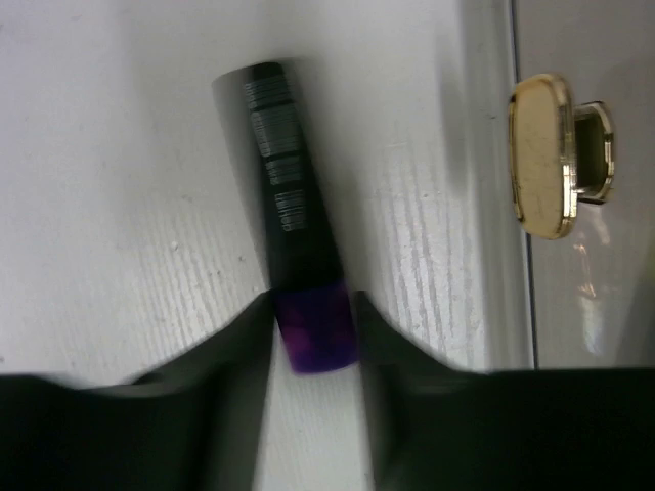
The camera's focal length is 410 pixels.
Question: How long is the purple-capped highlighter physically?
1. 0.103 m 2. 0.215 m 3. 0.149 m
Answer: 1

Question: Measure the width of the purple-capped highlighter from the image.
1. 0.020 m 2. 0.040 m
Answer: 1

